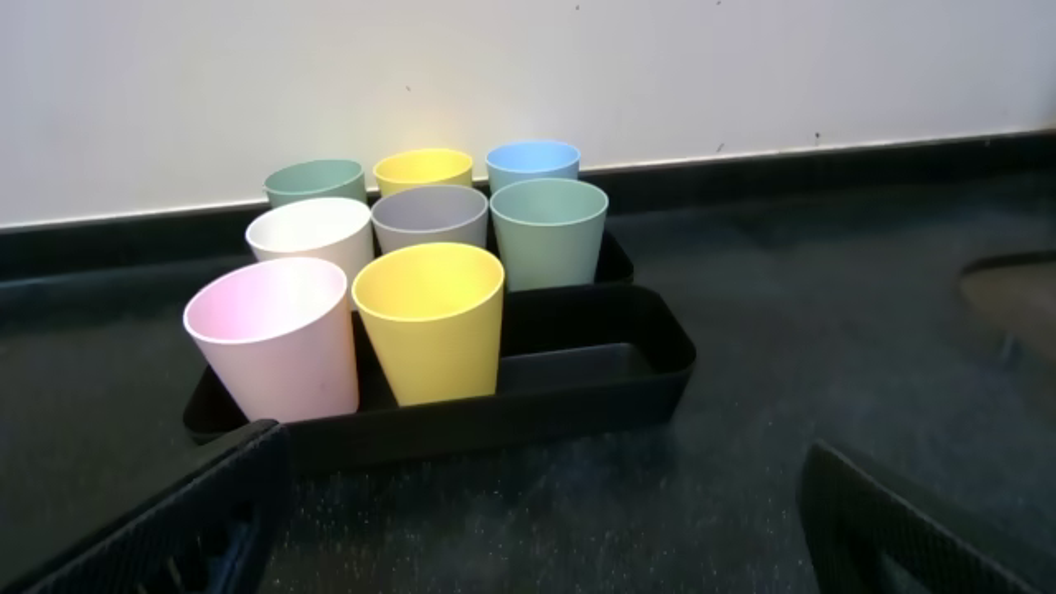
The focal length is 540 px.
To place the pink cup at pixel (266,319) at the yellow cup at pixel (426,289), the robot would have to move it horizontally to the right in the image.
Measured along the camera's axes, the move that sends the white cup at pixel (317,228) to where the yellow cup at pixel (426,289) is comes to 81 mm right, 41 mm down and 54 mm back.
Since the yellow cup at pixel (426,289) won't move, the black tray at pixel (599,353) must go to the left in the image to meet it.
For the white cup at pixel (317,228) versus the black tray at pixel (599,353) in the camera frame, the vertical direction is up.
